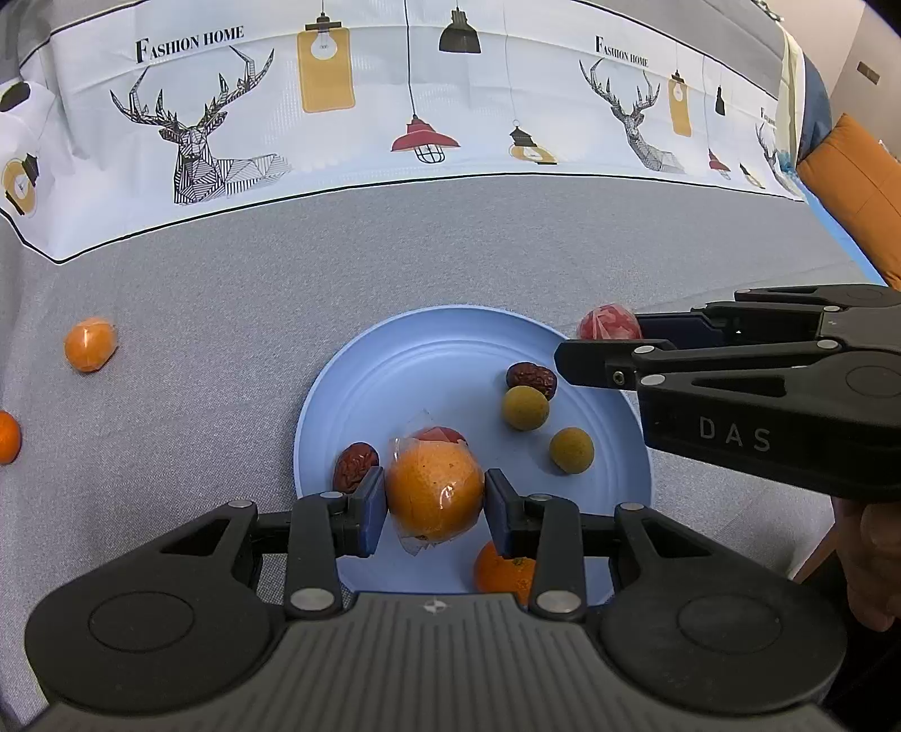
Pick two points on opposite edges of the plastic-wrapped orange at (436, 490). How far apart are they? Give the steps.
Real span ≈ 3.7 cm
Edge pixels: (416, 436), (453, 537)
Apparent span = sqrt((453 - 416)^2 + (537 - 436)^2) = 108 px
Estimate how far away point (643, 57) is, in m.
0.49
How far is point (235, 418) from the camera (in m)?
0.23
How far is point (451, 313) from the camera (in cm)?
26.5
